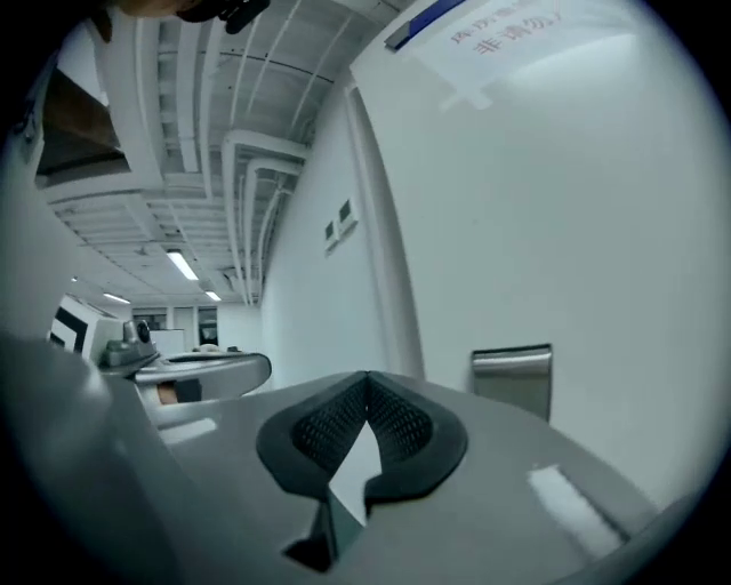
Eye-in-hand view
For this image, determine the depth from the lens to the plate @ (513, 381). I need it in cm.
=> ~11 centimetres
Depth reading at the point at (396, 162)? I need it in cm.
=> ~22 centimetres
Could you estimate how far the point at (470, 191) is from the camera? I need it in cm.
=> ~15 centimetres
